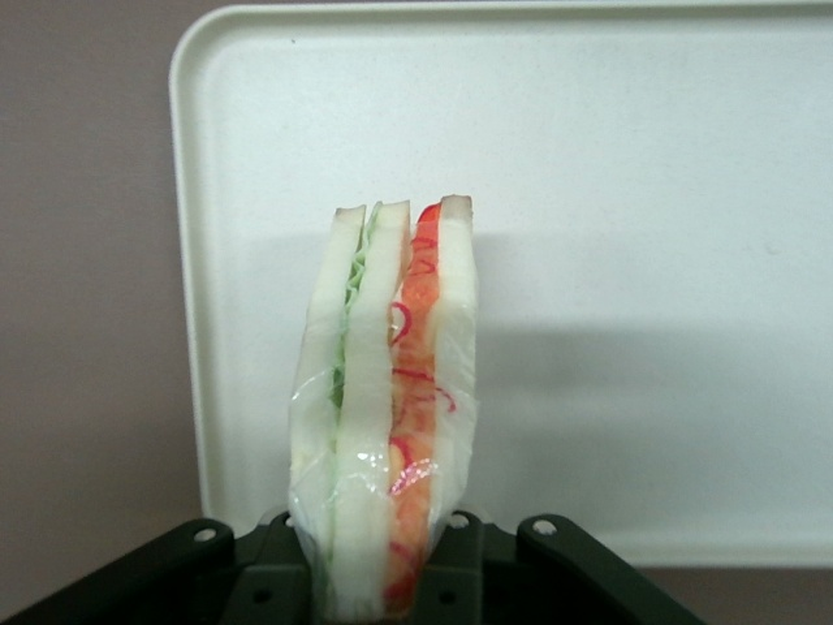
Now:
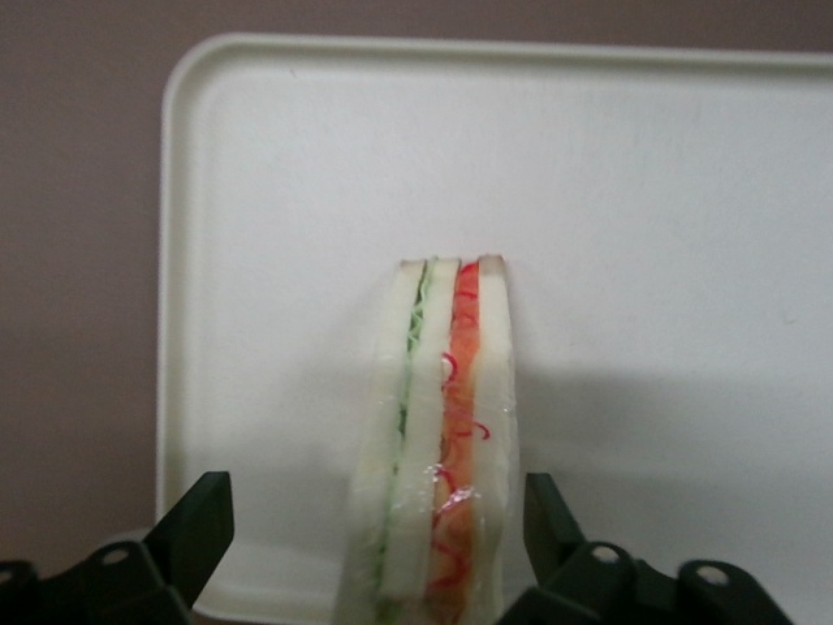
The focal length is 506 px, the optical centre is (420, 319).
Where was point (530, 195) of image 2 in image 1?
[530, 148]
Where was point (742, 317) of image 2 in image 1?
[731, 250]
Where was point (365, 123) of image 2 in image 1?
[368, 87]
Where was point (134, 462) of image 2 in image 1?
[172, 429]
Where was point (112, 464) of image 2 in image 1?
[151, 432]
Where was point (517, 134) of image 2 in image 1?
[515, 89]
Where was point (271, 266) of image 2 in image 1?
[287, 233]
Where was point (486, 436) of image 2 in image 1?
moved
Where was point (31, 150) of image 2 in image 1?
[38, 134]
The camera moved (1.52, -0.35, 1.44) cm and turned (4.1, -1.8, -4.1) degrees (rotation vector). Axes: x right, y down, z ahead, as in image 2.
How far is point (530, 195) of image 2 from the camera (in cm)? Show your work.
Same point in image 1: (530, 148)
Lens distortion: small
Without the rotation = (530, 148) rotated by (-4.1, 1.8, 4.1) degrees = (555, 195)
Disparity in x = 555 - 530 = 25 px
Pixels from centre = 555 - 420 = 135 px
Depth = (focal length · move right - pixels from centre · move ahead) / disparity = (506 · 1.52 - 135 · 1.44) / 25 = (769.12 - 194.4) / 25 = 574.72 / 25 = 23.0 cm
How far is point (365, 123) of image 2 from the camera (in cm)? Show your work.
Same point in image 1: (368, 87)
Lens distortion: small
Without the rotation = (368, 87) rotated by (-4.1, 1.8, 4.1) degrees = (400, 127)
Disparity in x = 400 - 365 = 35 px
Pixels from centre = 400 - 420 = -20 px
Depth = (focal length · move right - pixels from centre · move ahead) / disparity = (506 · 1.52 - (-20) · 1.44) / 35 = (769.12 - (-28.8)) / 35 = 797.92 / 35 = 22.8 cm
